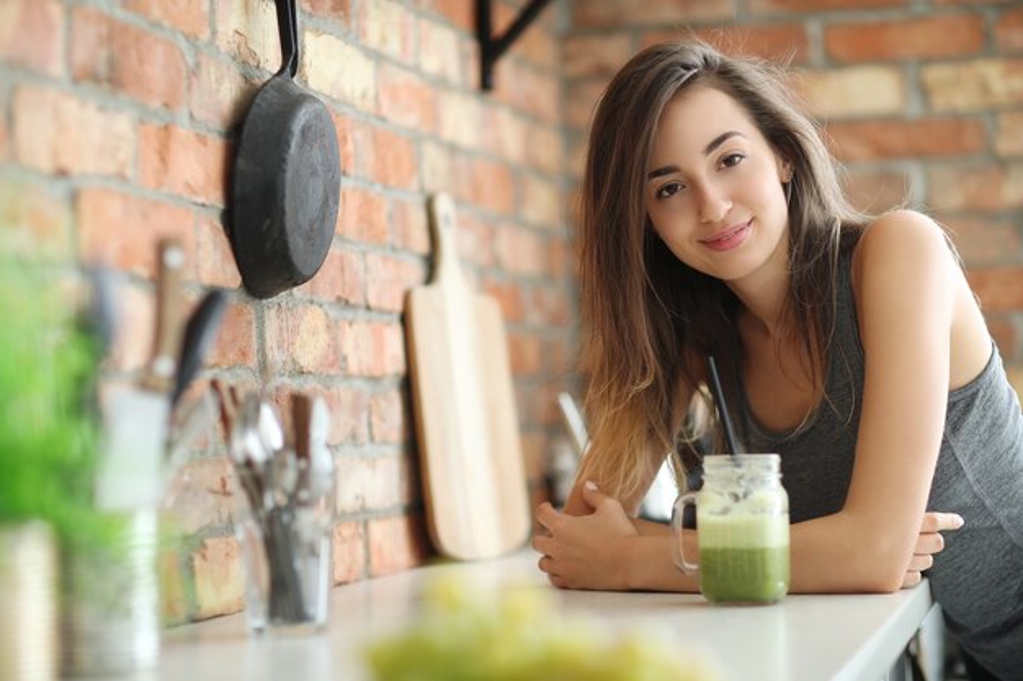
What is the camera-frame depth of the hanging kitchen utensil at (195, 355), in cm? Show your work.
Edges: (220, 287), (172, 407)
Real size parallel to the image plane: about 9.5 cm
Size in the image = sqrt((220 - 172)^2 + (407 - 287)^2) = 129 px
Focal length: about 1420 px
Depth = focal length * real size / size in the image = 1420 * 9.5 / 129 = 104.6 cm
